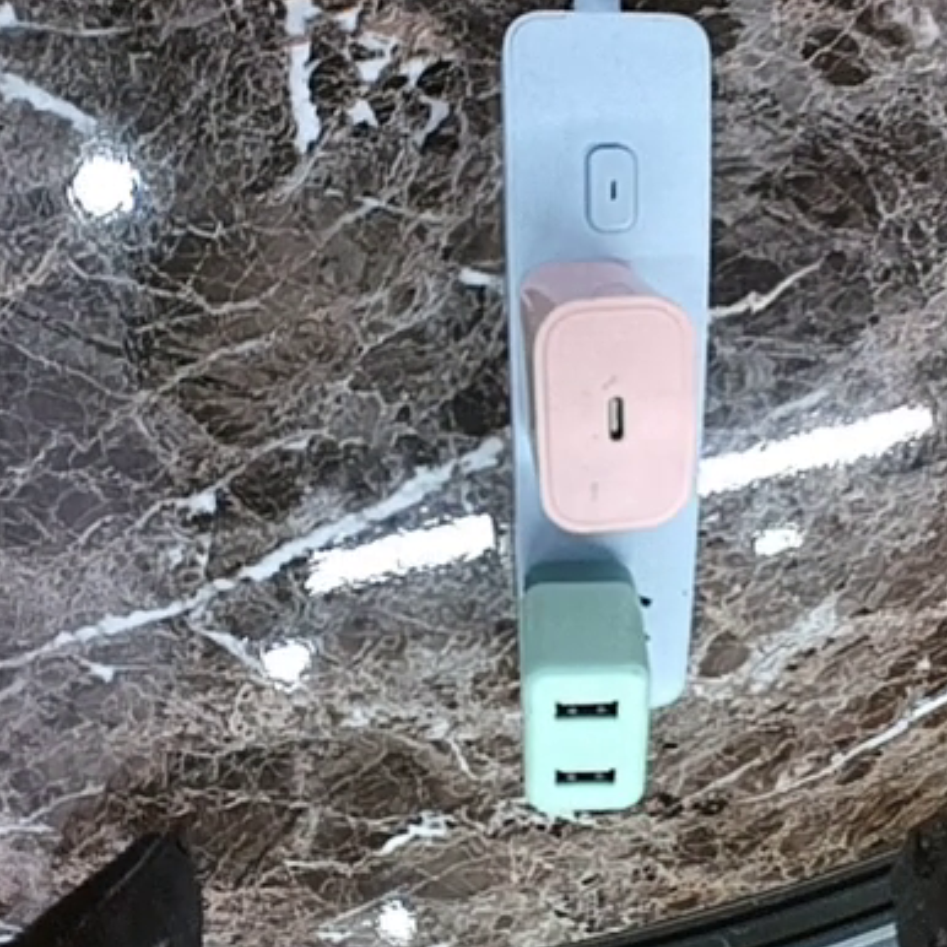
- Choose whichever is closer to the gripper's fingertips, the green plug seen at (587, 705) or the blue power strip seen at (609, 84).
1) the green plug 2) the blue power strip
- 1)
- Moving the pink plug seen at (609, 423) toward the green plug seen at (587, 705): up or down, as seen in the picture?
1) down 2) up
- 1)
